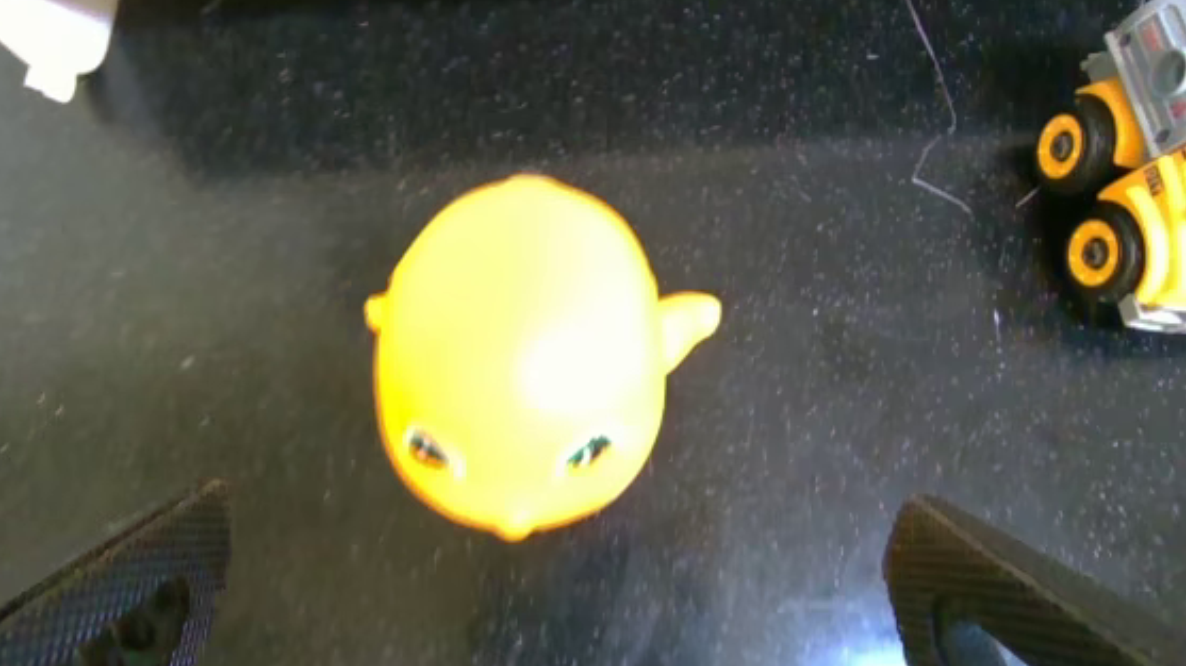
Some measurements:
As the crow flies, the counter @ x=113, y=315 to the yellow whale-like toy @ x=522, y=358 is 23.3 cm.
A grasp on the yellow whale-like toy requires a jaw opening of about 6.1 cm.
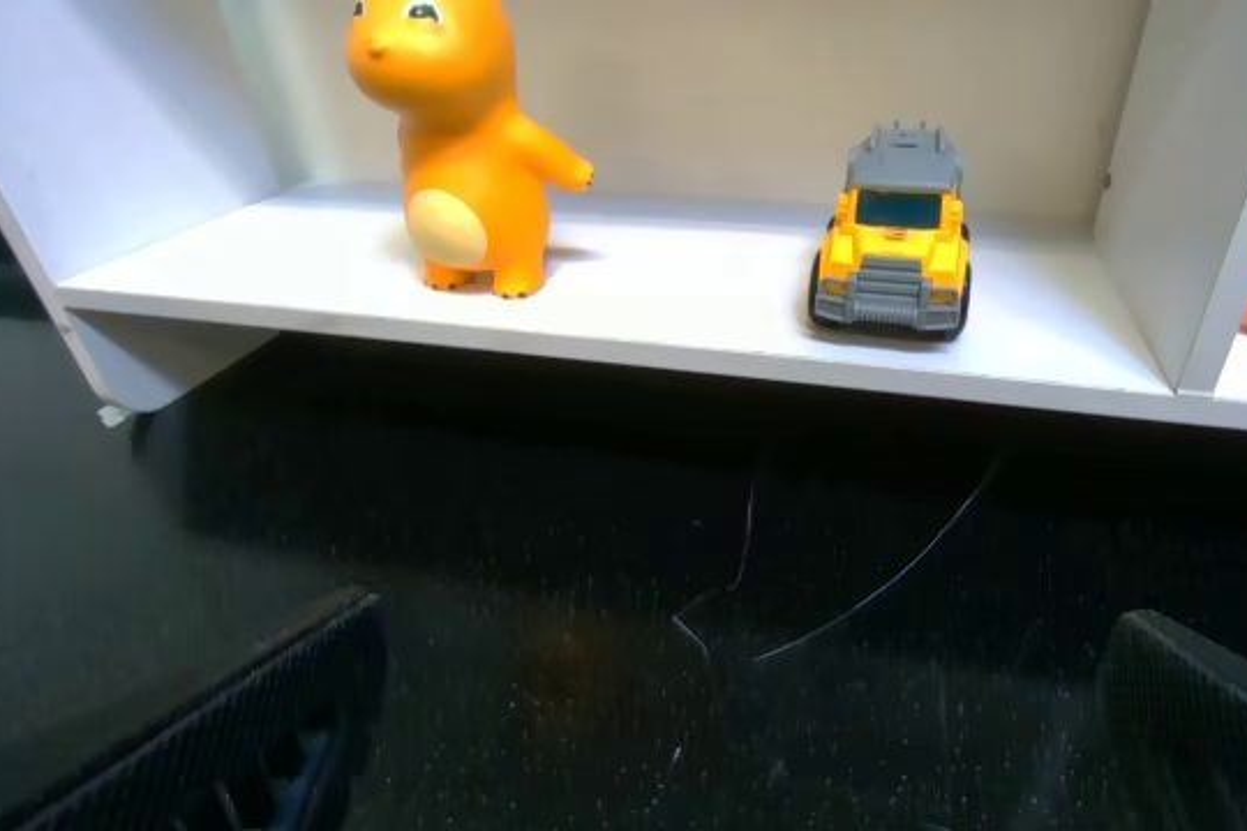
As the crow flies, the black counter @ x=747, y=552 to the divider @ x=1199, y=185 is 22.7 cm.
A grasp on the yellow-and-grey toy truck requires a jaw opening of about 5.1 cm.
